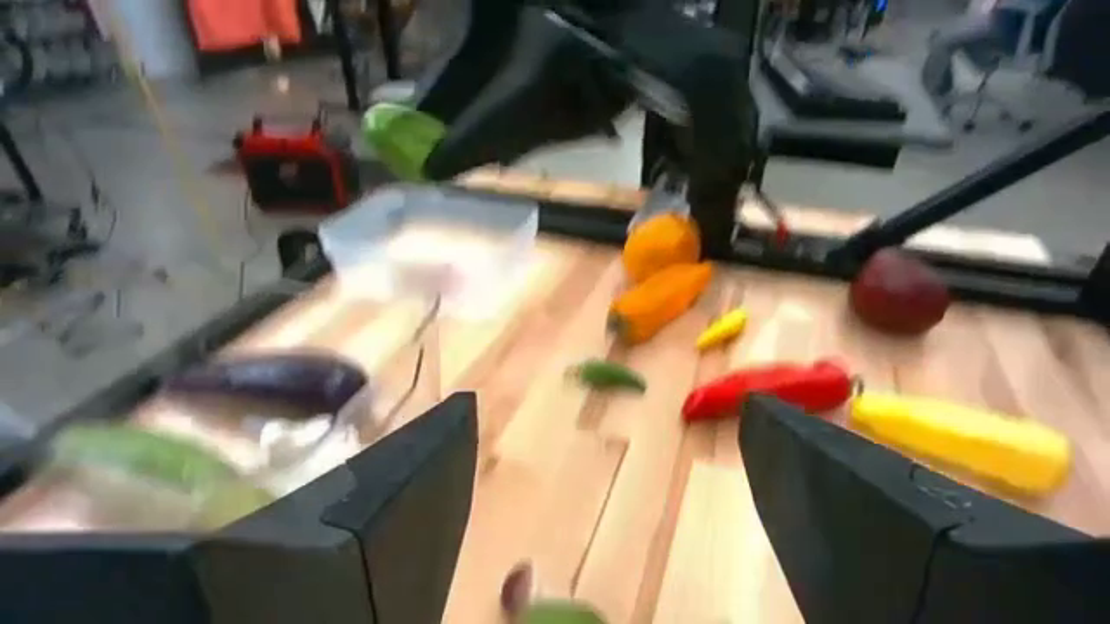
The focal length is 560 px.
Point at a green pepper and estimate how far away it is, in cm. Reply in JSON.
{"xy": [607, 375], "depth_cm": 43.9}
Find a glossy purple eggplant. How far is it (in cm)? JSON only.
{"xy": [309, 382], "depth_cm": 39.4}
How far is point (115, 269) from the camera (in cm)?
235.2
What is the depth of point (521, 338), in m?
0.494
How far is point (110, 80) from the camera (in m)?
4.650
